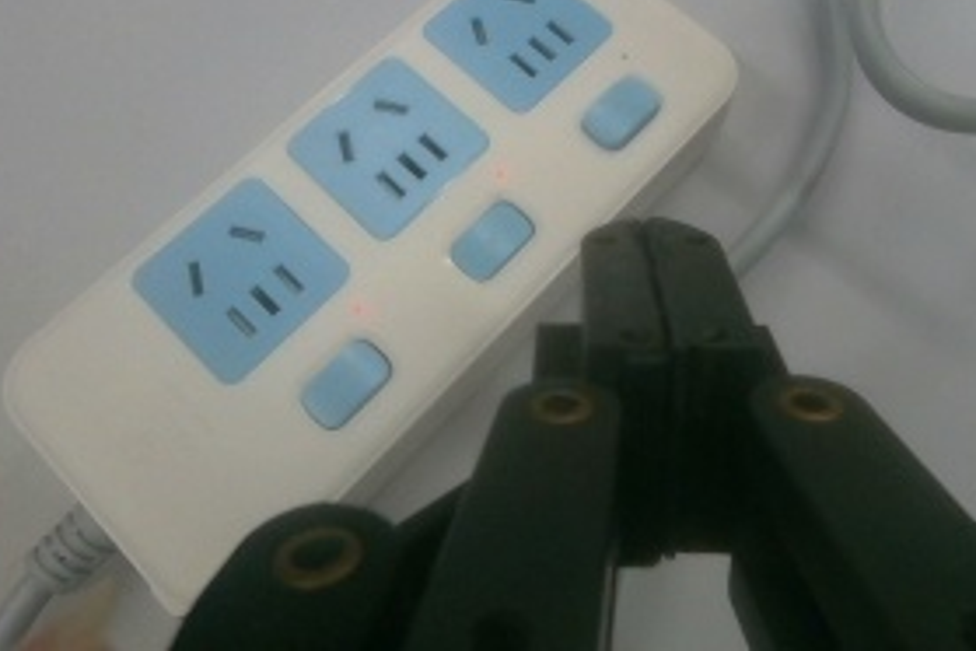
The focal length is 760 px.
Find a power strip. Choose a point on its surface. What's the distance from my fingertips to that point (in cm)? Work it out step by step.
Where the fingertips would meet: pixel (635, 289), depth: about 11.2 cm
Power strip: pixel (365, 232), depth: about 16.4 cm
Ahead = object depth - fingertip depth = 16.4 - 11.2 = 5.2 cm
Right of the fingertips: about -5.4 cm
Down from the fingertips: about -0.8 cm
Straight-line distance = sqrt(ahead^2 + right^2 + down^2) = sqrt(5.2^2 + (-5.4)^2 + (-0.8)^2) = 7.5 cm
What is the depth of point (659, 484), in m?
0.082
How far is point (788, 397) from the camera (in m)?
0.074
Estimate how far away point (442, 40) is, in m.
0.181
